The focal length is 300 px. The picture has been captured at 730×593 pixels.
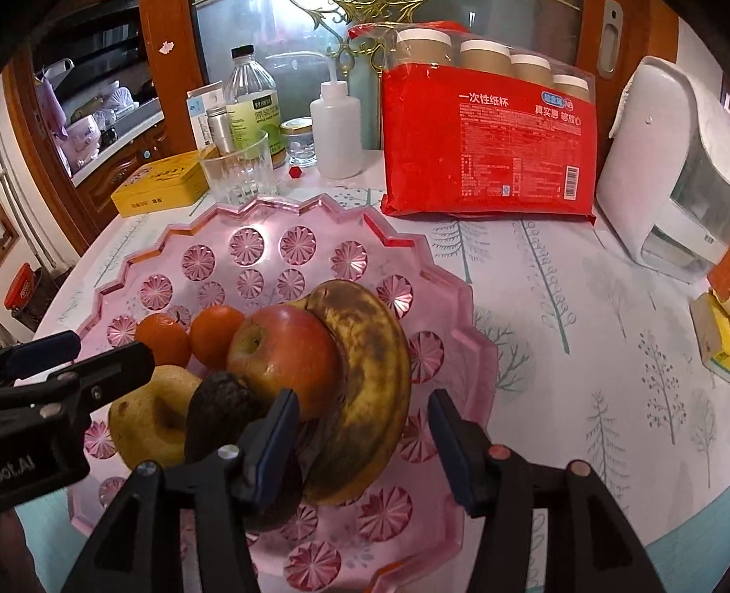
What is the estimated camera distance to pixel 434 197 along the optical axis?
26.7 cm

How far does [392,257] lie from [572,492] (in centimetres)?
15.7

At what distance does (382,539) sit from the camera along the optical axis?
8.9cm

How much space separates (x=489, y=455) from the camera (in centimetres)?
7.0

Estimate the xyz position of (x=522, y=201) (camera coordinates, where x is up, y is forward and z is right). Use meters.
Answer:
(0.105, 0.271, 0.169)

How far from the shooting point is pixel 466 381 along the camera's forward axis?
0.406 ft

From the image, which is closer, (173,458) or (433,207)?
(173,458)

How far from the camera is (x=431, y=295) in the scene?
16.0 cm

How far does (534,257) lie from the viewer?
0.268 meters

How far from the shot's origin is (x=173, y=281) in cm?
19.9

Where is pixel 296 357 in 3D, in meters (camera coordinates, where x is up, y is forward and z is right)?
(-0.030, 0.138, -0.034)

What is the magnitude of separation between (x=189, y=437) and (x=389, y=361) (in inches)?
3.93

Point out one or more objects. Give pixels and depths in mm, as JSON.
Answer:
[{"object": "tray", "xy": [457, 286], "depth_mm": 149}, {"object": "dark avocado", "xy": [217, 410], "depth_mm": 103}, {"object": "banana", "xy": [367, 372], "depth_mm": 133}, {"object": "apple", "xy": [285, 357], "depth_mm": 137}]

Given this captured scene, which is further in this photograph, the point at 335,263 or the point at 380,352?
the point at 335,263

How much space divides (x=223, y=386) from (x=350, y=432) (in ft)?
0.194

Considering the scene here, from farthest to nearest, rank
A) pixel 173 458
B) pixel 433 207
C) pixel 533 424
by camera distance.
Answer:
1. pixel 433 207
2. pixel 533 424
3. pixel 173 458

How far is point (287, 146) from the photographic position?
0.364 m
